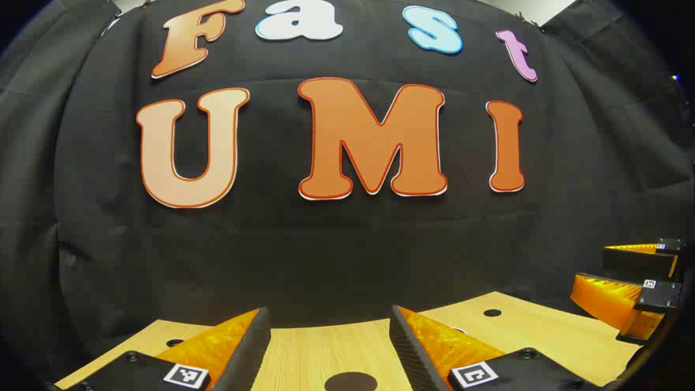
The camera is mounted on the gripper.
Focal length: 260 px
### Estimate the real-world distance between pixel [492, 83] and pixel [315, 323]. (Unit: cm) Tell me briefly.
Close to 82.8 cm.

### What depth would a depth sensor at the camera report for pixel [315, 323], in cm? Answer in a sentence.
It's about 48.3 cm away.

### What's the camera depth reading for pixel [136, 188], in cm? Tell me briefly.
Looks like 41.4 cm.

### Depth of pixel [184, 357] from the viewer, in cm? Tell me briefly.
Estimated at 6.7 cm.

